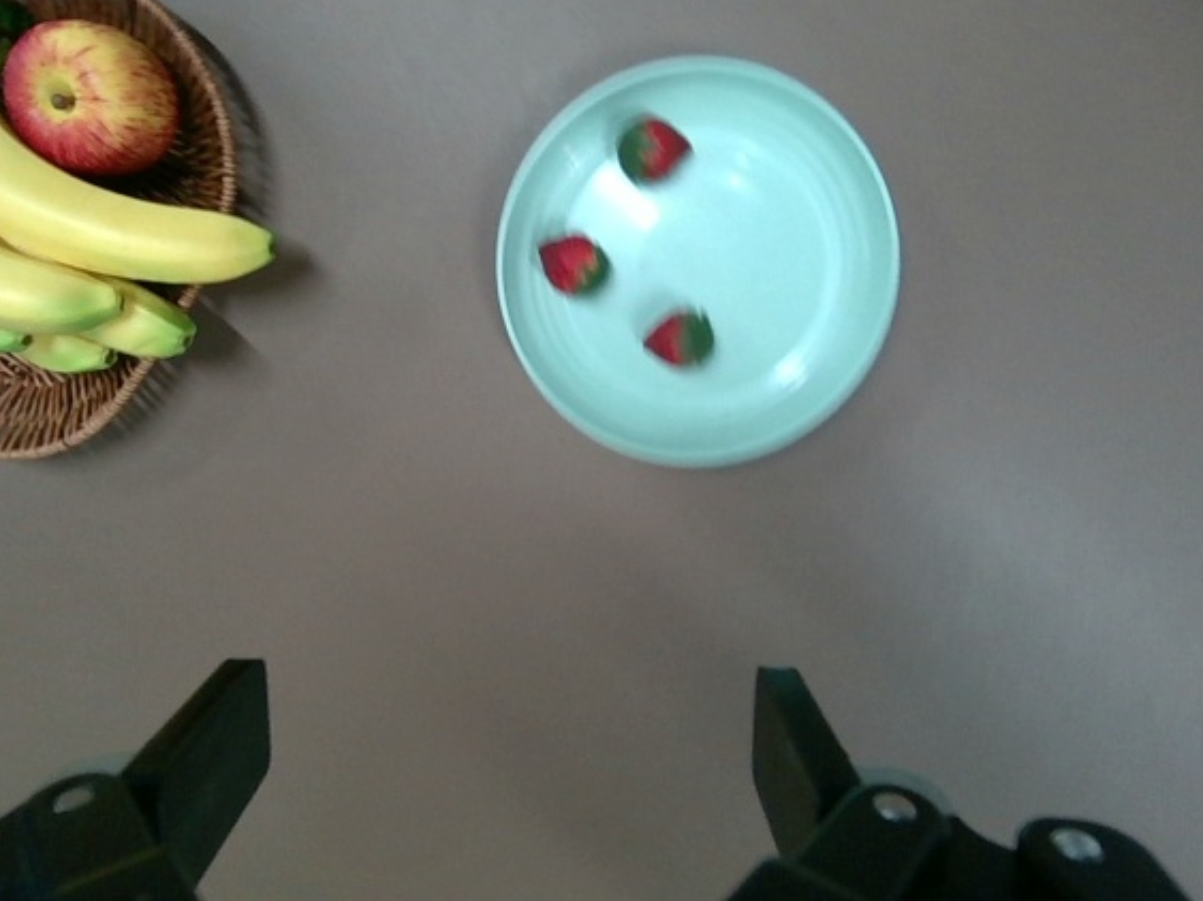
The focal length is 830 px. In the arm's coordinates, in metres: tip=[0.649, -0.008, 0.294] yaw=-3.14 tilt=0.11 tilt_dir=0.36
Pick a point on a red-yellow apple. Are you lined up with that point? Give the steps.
Red-yellow apple: pixel (90, 99)
Spot straight below the gripper: (601, 443)
Offset right in the picture ≈ -0.233 m
Offset up in the picture ≈ 0.177 m
Picture right, in the arm's axes = (cos(yaw), sin(yaw)) = (cos(-3.14), sin(-3.14)) = (-1.000, -0.002)
Picture up, in the arm's axes = (-sin(yaw), cos(yaw)) = (0.002, -1.000)
Move = offset right × picture right + offset up × picture up = -0.233 × (-1.000, -0.002) + 0.177 × (0.002, -1.000) = (0.233, -0.177) m
Target = tip + move = (0.649, -0.008) + (0.233, -0.177) = (0.882, -0.185) m
Distance to move = √(0.233² + (-0.177)²) = 0.293 m
Lined up (within 0.02 m)? 0.293 ≥ 0.02, so no
